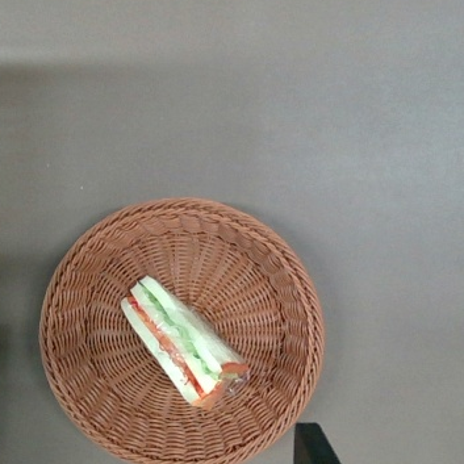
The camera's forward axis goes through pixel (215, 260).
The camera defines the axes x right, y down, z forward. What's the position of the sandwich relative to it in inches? -1.1, 3.1, 19.0
